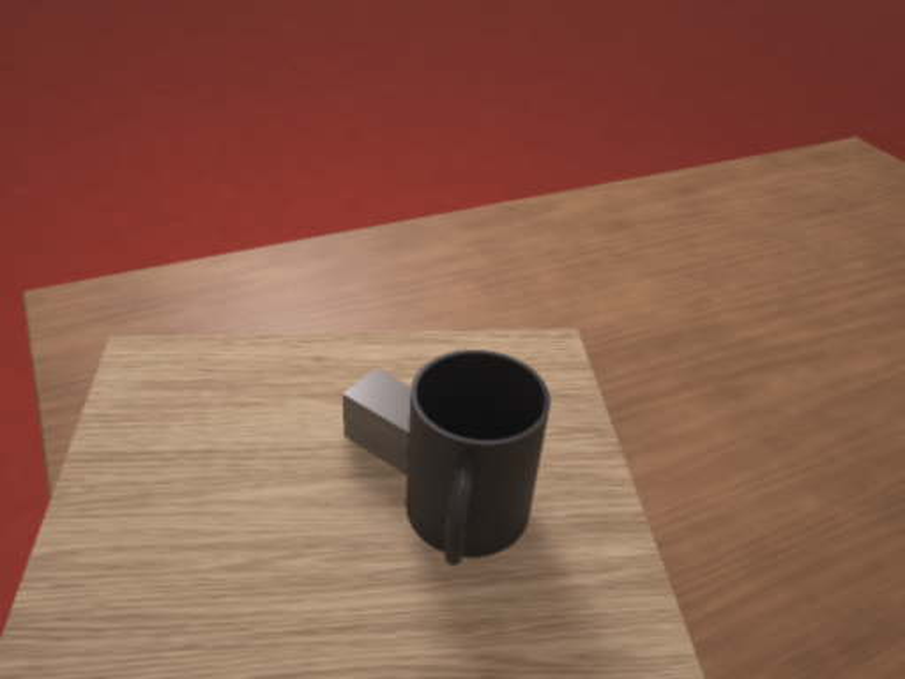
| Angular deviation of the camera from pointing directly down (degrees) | 52 |
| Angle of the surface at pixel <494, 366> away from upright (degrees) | 0 |
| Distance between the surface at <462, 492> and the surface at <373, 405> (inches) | 5 |
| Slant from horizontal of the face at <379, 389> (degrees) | 0 |
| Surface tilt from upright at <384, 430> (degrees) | 1 |
